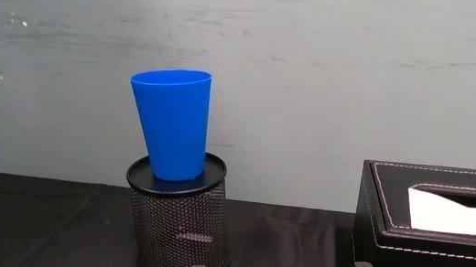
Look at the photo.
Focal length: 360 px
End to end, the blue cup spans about 9 cm.
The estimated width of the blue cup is 5 cm.
